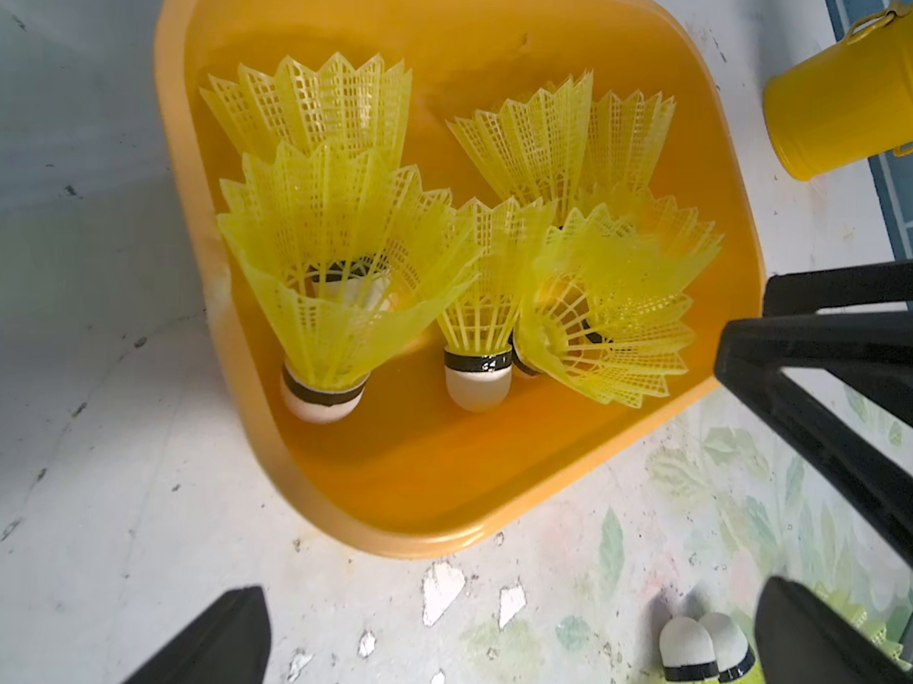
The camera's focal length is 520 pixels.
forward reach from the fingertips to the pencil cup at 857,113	0.354 metres
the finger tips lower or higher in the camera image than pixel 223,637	higher
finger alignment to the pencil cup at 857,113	right: 0.266 metres and up: 0.024 metres
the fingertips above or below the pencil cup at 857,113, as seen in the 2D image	below
